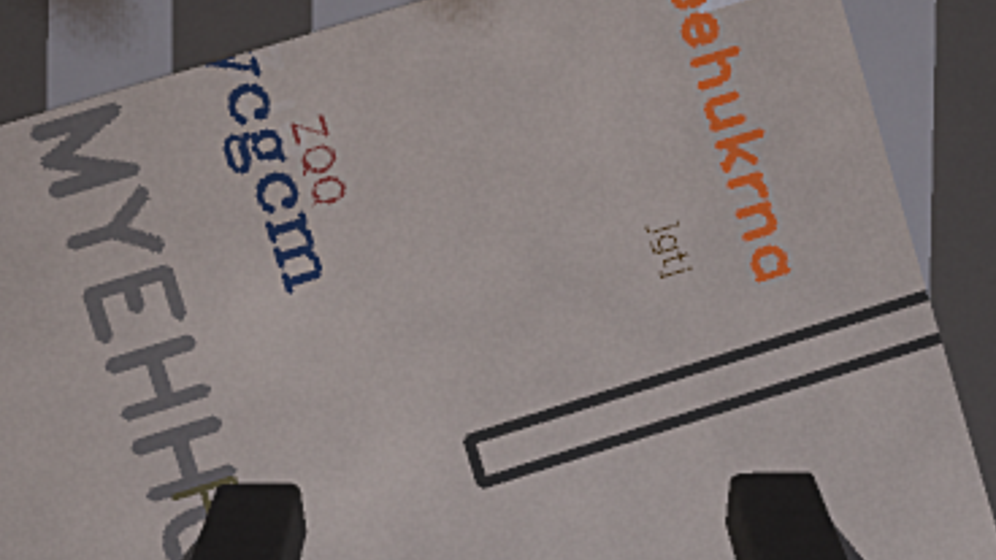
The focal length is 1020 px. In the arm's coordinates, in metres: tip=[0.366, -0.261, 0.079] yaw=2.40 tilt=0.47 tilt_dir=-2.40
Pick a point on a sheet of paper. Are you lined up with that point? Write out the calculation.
Sheet of paper: pixel (464, 442)
Spot straight below the gripper: (497, 405)
Gap right in the image ≈ -0.004 m
Gap up in the image ≈ -0.005 m
Image right, in the arm's axes = (cos(yaw), sin(yaw)) = (cos(2.40), sin(2.40)) = (-0.737, 0.675)
Image up, in the arm's axes = (-sin(yaw), cos(yaw)) = (-0.675, -0.737)
Move = gap right · image right + gap up · image up = -0.004 · (-0.737, 0.675) + (-0.005) · (-0.675, -0.737) = (0.006, 0.001) m
Goal = tip + move = (0.366, -0.261) + (0.006, 0.001) = (0.372, -0.260) m
Length of the move = √(0.006² + 0.001²) = 0.006 m
Lined up (within 0.02 m)? 0.006 < 0.02, so yes
